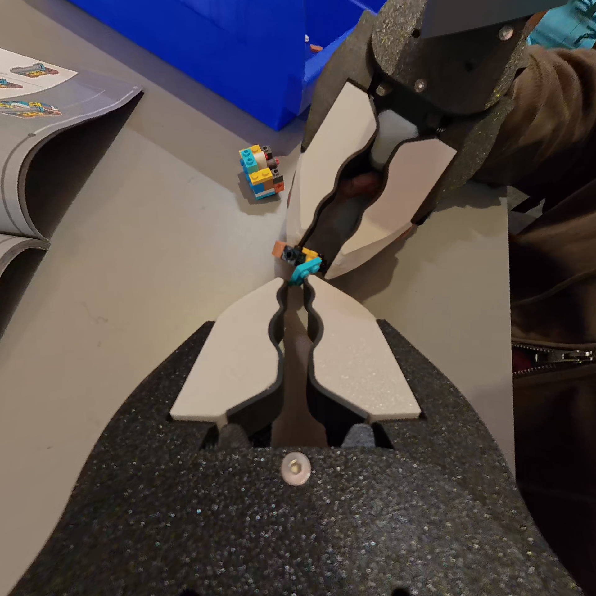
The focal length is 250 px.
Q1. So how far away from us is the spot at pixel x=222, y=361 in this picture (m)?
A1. 0.078 m

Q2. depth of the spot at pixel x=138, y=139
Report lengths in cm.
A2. 19.5 cm

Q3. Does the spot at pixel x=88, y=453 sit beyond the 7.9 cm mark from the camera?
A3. yes

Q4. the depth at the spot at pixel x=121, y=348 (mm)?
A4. 137 mm

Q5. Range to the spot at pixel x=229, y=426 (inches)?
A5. 2.4 in

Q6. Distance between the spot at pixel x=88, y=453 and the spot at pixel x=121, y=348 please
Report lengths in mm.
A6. 49 mm

